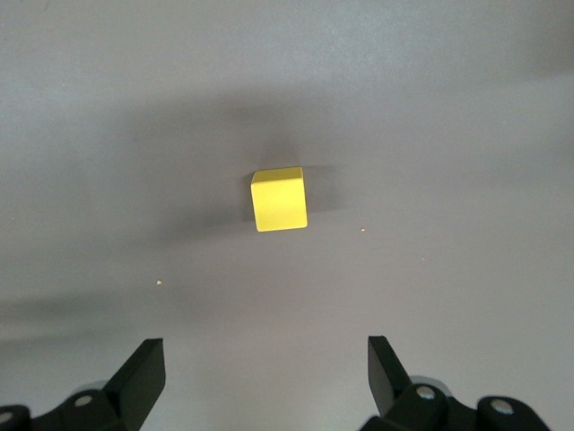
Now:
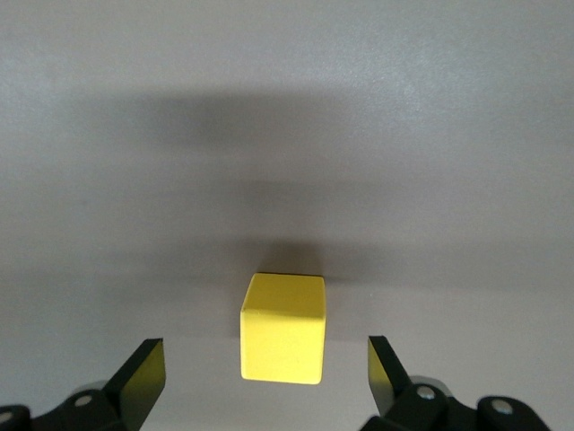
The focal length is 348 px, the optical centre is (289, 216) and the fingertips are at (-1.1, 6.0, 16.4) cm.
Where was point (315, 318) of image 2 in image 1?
[297, 178]
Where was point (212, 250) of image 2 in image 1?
[222, 158]
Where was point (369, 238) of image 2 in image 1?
[327, 135]
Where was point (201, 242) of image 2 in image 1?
[215, 154]
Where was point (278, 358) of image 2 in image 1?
[278, 212]
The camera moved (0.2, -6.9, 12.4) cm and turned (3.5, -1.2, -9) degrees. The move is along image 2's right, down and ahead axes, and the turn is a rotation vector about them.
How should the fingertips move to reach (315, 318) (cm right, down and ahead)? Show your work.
Match in image 1: (297, 178)
Lens distortion: small
With the camera's turn undone = (297, 178) rotated by (-3.5, 1.2, 9) degrees = (308, 202)
Disparity in y = 202 - 318 = -116 px
Pixels from centre = 202 - 216 = -14 px
Depth = (focal length · move down - pixels from centre · move ahead) / disparity = (348 · (-6.9) - (-14) · 12.4) / (-116) = (-2401.2 - (-173.6)) / (-116) = -2227.6 / (-116) = 19.2 cm
Right of the camera = (x - centre x) · depth / focal length = (315 - 289) · 19.2 / 348 = 1.4 cm
Down from the camera = (y - centre y) · depth / focal length = (318 - 216) · 19.2 / 348 = 5.6 cm
From the fingertips = (right, down, depth) - fingertips = (1.4, 5.6, 19.2) - (-1.1, 6.0, 16.4) = (2.5, -0.4, 2.8) cm
If I closed now, would that point be between the fingertips? no
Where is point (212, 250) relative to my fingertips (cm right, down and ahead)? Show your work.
Match in image 1: (222, 158)
Lens distortion: small
With the camera's turn undone = (222, 158) rotated by (-3.5, 1.2, 9) degrees = (238, 171)
Disparity in y = 171 - 250 = -79 px
Pixels from centre = 171 - 216 = -45 px
Depth = (focal length · move down - pixels from centre · move ahead) / disparity = (348 · (-6.9) - (-45) · 12.4) / (-79) = (-2401.2 - (-558)) / (-79) = -1843.2 / (-79) = 23.3 cm
Right of the camera = (x - centre x) · depth / focal length = (212 - 289) · 23.3 / 348 = -5.2 cm
Down from the camera = (y - centre y) · depth / focal length = (250 - 216) · 23.3 / 348 = 2.3 cm
From the fingertips = (right, down, depth) - fingertips = (-5.2, 2.3, 23.3) - (-1.1, 6.0, 16.4) = (-4.1, -3.7, 6.9) cm
If I closed now, would that point be between the fingertips? no
